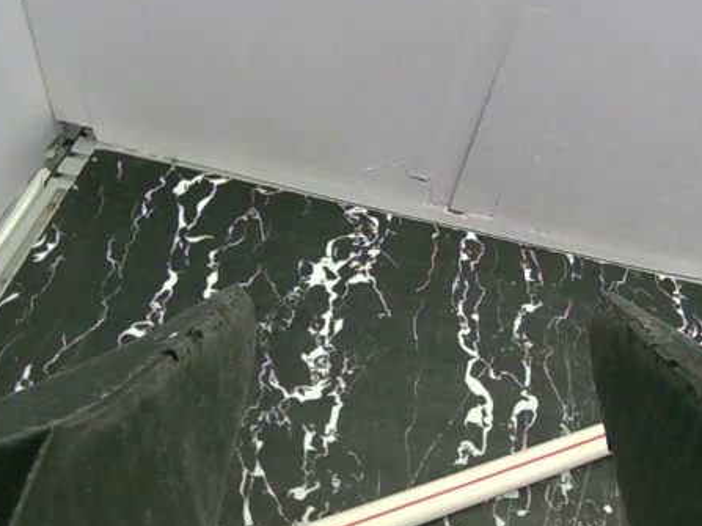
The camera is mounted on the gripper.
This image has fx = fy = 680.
**Which one is closer up, point <277, 446> or point <633, 376>? Answer in a sentence.**
Comparing how far point <277, 446> and point <633, 376> are from the camera, the nearer is point <633, 376>.

**Estimate depth: point <388, 350>. Tell me briefly.**
The depth at point <388, 350> is 58.0 cm.

**How much distance separates the camera from point <570, 346>? Tell me briefly.**
The camera's distance to point <570, 346> comes out to 60.6 cm.

**Point <630, 233> is less than 200 cm from camera, true?**
Yes.

**How far into the scene is point <135, 135>, counting from the camera? Tell me briefly.**
The camera is separated from point <135, 135> by 68.2 cm.

**Depth to point <432, 233>, please. Tell me briefly.**
In camera coordinates, point <432, 233> has a depth of 66.7 cm.

